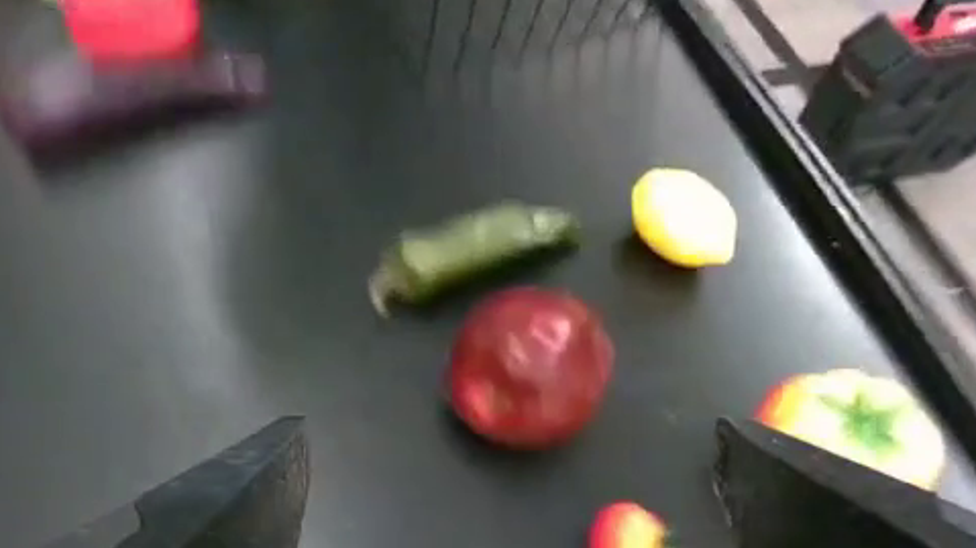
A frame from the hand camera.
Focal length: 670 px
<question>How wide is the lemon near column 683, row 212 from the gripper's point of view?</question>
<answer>Approximately 0.058 metres</answer>
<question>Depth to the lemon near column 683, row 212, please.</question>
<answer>Approximately 0.390 metres</answer>
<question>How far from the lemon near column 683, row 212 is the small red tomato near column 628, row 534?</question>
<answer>Approximately 0.193 metres</answer>
